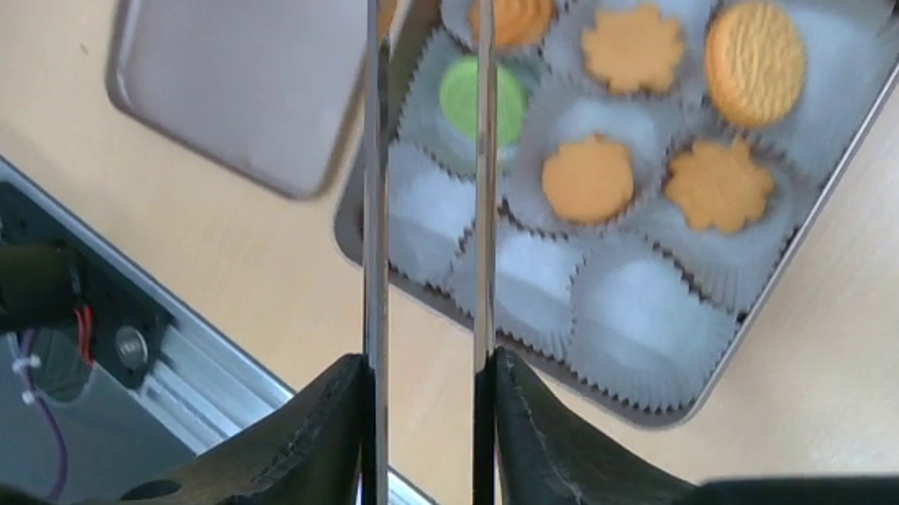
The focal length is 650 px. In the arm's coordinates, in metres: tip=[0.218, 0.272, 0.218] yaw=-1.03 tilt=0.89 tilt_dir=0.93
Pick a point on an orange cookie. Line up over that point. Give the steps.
Orange cookie: at (586, 181)
Going straight down, the gripper lands at: (599, 300)
Error right in the image ~ -0.004 m
Error up in the image ~ 0.055 m
Image right, in the arm's axes = (cos(yaw), sin(yaw)) = (cos(-1.03), sin(-1.03)) = (0.515, -0.857)
Image up, in the arm's axes = (-sin(yaw), cos(yaw)) = (0.857, 0.515)
Move = error right * image right + error up * image up = -0.004 * (0.515, -0.857) + 0.055 * (0.857, 0.515) = (0.045, 0.032) m
Target = tip + move = (0.218, 0.272) + (0.045, 0.032) = (0.263, 0.304) m
Distance to move = sqrt(0.045**2 + 0.032**2) = 0.055 m
Lined up to begin with (within 0.02 m)? 0.055 >= 0.02, so no
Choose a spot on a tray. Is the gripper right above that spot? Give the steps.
Tray: at (560, 345)
Going straight down, the gripper lands at: (599, 300)
Error right in the image ~ -0.016 m
Error up in the image ~ -0.021 m
Image right, in the arm's axes = (cos(yaw), sin(yaw)) = (cos(-1.03), sin(-1.03)) = (0.515, -0.857)
Image up, in the arm's axes = (-sin(yaw), cos(yaw)) = (0.857, 0.515)
Move = error right * image right + error up * image up = -0.016 * (0.515, -0.857) + (-0.021) * (0.857, 0.515) = (-0.026, 0.003) m
Target = tip + move = (0.218, 0.272) + (-0.026, 0.003) = (0.192, 0.275) m
Distance to move = sqrt((-0.026)**2 + 0.003**2) = 0.026 m
Lined up (within 0.02 m)? 0.026 >= 0.02, so no
